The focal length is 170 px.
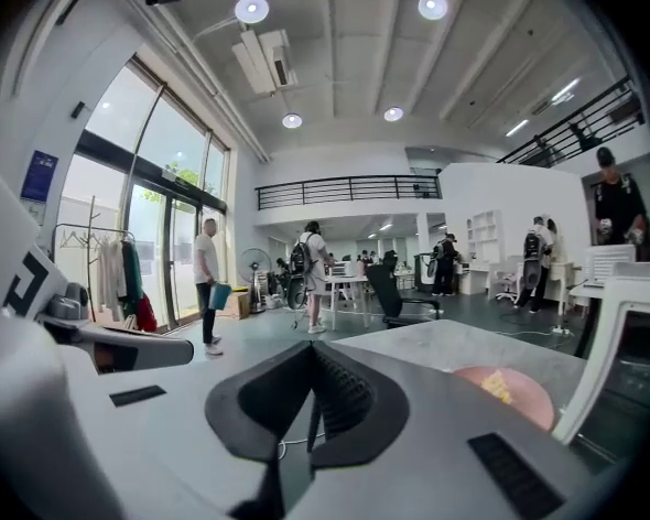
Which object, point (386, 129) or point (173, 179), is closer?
point (173, 179)

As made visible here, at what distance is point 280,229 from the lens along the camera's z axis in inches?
209.34

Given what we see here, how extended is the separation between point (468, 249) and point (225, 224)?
6032 mm

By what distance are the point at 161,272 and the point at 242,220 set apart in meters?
2.423

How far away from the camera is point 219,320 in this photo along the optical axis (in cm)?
282.0

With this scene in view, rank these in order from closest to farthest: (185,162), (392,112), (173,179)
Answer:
(173,179) → (185,162) → (392,112)

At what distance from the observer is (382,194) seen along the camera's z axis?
4625mm

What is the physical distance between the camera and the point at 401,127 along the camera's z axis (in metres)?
4.322

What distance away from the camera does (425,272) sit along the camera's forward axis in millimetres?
4191

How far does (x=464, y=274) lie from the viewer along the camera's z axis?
3368mm

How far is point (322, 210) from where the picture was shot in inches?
185.77

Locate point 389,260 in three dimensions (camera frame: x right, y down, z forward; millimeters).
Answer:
(1585, 15, 3966)

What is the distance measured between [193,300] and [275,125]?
5246mm

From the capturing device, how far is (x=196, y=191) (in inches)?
105.15

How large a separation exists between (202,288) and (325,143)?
17.087 feet

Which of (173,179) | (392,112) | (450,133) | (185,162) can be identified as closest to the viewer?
(173,179)

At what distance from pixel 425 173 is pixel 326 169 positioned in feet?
10.572

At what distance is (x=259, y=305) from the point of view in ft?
11.885

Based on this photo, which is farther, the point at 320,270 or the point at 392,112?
the point at 392,112

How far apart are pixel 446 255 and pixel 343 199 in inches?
121.24

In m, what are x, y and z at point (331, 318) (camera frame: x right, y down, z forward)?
(0.113, 1.048, 2.864)

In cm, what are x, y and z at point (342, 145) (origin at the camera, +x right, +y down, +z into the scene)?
(58.3, -363.5, 468.9)
